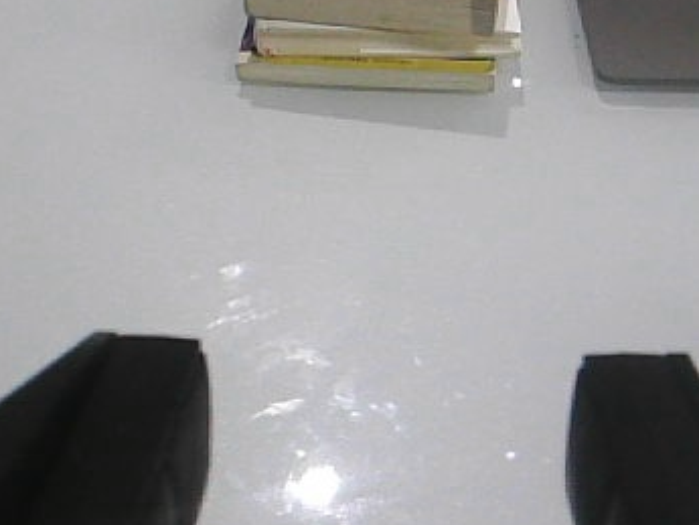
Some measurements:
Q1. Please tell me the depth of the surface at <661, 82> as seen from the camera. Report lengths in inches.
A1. That's 22.7 inches.

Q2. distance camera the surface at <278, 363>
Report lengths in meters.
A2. 0.451 meters.

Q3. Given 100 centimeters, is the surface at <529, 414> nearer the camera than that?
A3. yes

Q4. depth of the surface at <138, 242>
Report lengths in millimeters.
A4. Depth: 504 millimeters.

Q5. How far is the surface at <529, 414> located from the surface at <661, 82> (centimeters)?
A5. That's roughly 25.0 centimeters.

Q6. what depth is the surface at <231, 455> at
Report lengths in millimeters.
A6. Around 420 millimeters.

